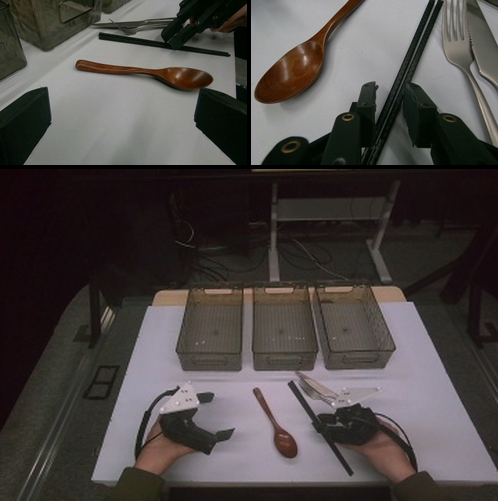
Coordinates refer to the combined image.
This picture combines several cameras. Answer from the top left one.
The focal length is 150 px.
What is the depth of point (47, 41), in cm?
21.7
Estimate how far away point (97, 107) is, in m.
0.17
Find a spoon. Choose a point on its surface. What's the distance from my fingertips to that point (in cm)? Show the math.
Where the fingertips would meet: at (121, 92), depth: about 11.4 cm
Spoon: at (142, 72), depth: about 20.6 cm
Ahead = object depth - fingertip depth = 20.6 - 11.4 = 9.2 cm
Right of the fingertips: about 3.6 cm
Down from the fingertips: about -2.1 cm
Straight-line distance = sqrt(ahead^2 + right^2 + down^2) = sqrt(9.2^2 + 3.6^2 + (-2.1)^2) = 10.1 cm
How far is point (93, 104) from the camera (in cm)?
17.4
